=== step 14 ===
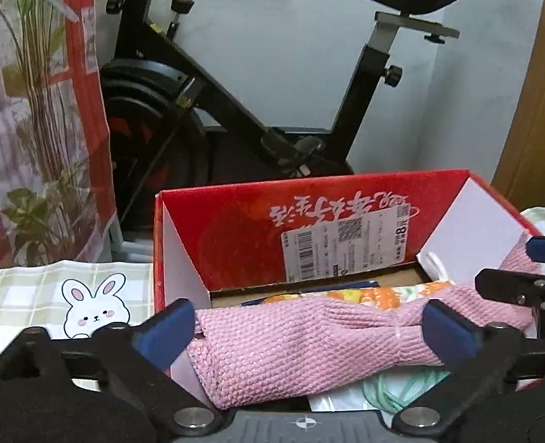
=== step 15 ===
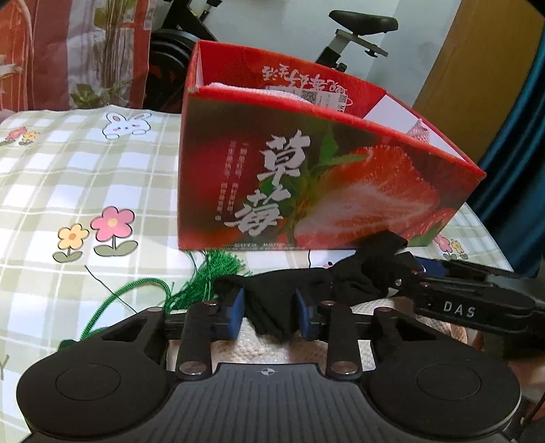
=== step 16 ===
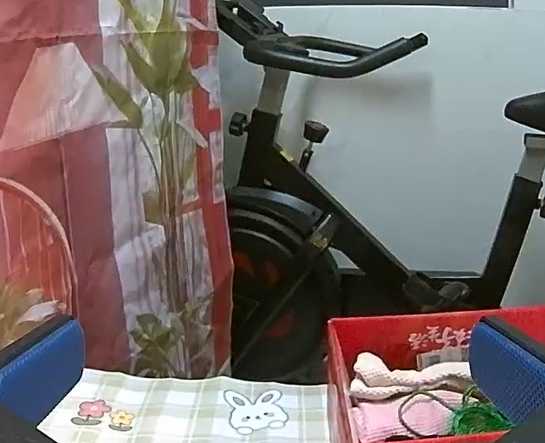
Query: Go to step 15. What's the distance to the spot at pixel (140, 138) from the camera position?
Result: 11.5 inches
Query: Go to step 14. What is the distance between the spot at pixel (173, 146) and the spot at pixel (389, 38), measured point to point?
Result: 23.7 inches
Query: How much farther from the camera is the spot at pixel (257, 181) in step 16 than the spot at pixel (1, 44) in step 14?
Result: 35.9 inches
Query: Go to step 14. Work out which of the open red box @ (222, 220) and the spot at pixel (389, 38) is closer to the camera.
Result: the open red box @ (222, 220)
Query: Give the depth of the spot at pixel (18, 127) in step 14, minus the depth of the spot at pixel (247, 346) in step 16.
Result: -35.9 inches
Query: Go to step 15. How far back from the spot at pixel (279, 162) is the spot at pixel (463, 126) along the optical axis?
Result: 16.7 inches
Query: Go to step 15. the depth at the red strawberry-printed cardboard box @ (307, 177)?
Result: 6.6 inches
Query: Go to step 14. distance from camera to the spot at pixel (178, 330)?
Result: 5.1 inches
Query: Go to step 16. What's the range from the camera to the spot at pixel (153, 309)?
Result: 40.7 inches
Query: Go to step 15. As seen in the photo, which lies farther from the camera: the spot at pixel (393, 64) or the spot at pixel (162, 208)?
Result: the spot at pixel (393, 64)
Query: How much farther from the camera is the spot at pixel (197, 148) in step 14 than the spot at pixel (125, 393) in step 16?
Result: 9.4 inches
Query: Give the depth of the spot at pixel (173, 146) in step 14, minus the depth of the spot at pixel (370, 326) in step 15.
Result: 34.7 inches
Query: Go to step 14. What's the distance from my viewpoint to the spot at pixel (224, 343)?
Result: 8.8 inches
